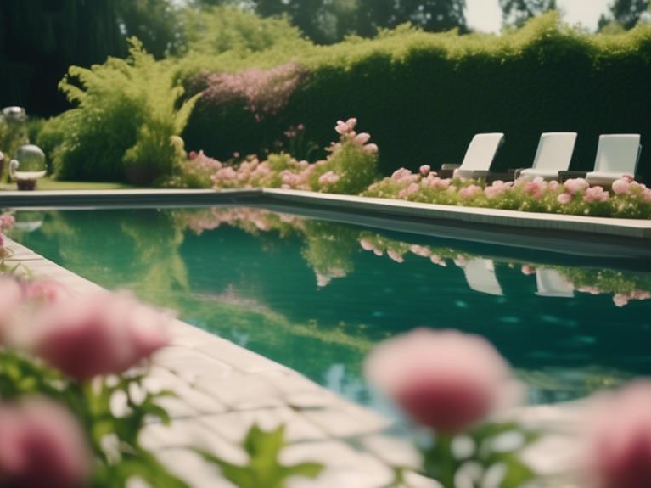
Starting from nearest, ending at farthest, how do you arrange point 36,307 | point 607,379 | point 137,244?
point 36,307 < point 607,379 < point 137,244

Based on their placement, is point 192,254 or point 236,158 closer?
point 192,254

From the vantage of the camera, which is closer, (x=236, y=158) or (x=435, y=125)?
(x=435, y=125)

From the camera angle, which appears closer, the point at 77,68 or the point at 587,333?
the point at 587,333

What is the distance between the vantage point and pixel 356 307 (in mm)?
6715

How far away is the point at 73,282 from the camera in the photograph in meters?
6.08

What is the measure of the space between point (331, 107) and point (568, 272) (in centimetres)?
972

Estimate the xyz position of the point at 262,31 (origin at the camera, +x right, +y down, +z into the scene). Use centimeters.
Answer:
(-232, -786, 3415)

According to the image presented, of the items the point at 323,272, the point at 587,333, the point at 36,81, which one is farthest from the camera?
the point at 36,81

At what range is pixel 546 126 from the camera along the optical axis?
14.6 metres

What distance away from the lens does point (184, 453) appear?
292 cm

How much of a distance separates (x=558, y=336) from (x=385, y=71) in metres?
11.4

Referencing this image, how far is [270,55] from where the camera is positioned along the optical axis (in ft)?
67.5

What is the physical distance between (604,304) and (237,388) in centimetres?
385

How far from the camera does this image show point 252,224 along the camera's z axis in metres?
12.4

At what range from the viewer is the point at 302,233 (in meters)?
11.4

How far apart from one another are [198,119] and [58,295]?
58.8 feet

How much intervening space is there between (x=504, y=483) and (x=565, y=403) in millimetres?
2566

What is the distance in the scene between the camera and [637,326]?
5.98 meters

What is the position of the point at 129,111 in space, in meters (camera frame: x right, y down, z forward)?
(-3.98, -2.69, 18.83)

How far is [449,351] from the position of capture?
0.94 meters

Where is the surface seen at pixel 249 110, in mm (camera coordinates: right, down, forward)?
(-1528, -2699, 18679)

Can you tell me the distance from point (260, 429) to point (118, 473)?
21 cm
